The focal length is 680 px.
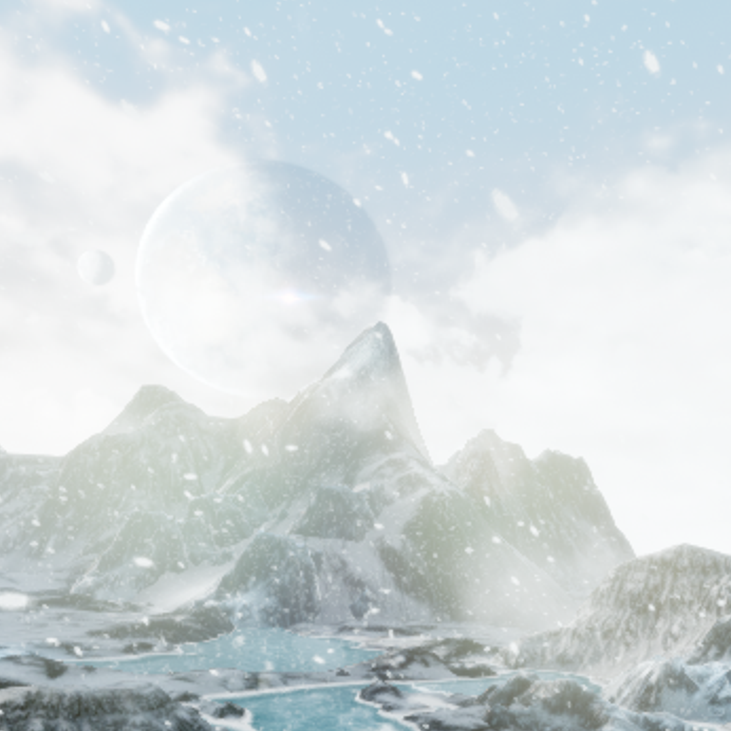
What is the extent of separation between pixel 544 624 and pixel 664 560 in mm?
21707

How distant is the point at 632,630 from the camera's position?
26.4 metres

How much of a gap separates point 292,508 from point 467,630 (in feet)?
86.5

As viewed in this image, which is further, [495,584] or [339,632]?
[495,584]

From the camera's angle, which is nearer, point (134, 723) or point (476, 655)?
point (134, 723)

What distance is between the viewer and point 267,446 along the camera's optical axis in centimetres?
7192

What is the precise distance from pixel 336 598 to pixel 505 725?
32377 millimetres

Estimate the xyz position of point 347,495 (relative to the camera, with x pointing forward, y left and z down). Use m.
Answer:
(54.16, 1.52, 11.02)

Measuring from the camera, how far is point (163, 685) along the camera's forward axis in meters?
17.1

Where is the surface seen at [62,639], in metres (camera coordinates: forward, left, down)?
(26.77, 12.50, 11.47)

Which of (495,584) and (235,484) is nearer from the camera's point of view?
(495,584)

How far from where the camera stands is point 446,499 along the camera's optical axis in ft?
177

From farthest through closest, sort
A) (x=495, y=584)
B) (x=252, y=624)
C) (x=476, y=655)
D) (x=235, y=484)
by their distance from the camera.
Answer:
1. (x=235, y=484)
2. (x=495, y=584)
3. (x=252, y=624)
4. (x=476, y=655)

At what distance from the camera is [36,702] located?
8981 millimetres

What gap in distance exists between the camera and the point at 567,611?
53818 mm

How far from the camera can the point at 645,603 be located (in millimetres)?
27153

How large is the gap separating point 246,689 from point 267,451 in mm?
53783

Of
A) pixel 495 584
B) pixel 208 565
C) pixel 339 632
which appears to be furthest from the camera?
pixel 208 565

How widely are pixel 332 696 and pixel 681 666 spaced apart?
9.87m

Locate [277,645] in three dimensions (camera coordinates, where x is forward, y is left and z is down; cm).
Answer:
(3290, 444, 1434)

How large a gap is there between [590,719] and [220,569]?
4108cm

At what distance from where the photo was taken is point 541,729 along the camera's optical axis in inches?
542

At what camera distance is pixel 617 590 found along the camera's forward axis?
28370 mm
